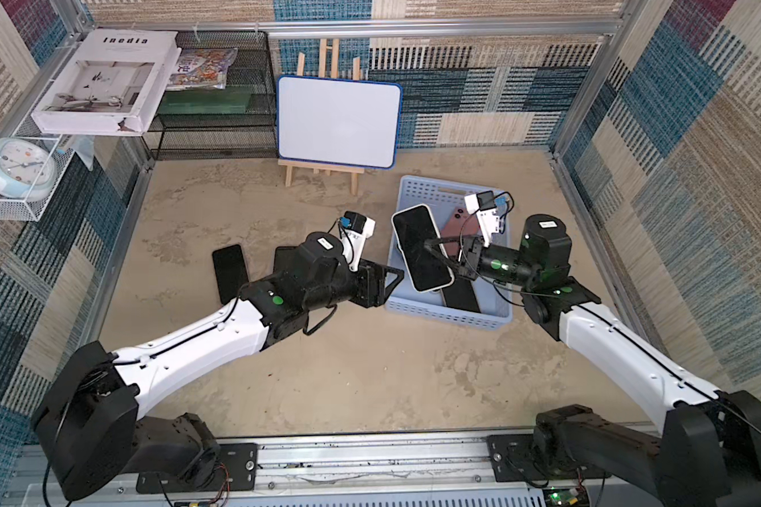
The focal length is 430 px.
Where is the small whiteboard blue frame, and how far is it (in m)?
(353, 111), 1.392 m
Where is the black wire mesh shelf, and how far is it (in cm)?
(237, 121), 117.0 cm
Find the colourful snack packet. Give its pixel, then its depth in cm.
(206, 69), 85.8 cm
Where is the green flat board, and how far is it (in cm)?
(236, 100), 102.9 cm
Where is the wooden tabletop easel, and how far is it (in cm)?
(333, 45), 98.7 cm
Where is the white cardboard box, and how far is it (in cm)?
(114, 81), 76.6 cm
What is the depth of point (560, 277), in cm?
65.2
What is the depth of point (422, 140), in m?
1.253
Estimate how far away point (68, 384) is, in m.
0.433
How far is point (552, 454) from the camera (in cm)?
66.7
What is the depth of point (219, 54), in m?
0.940
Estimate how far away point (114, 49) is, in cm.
83.2
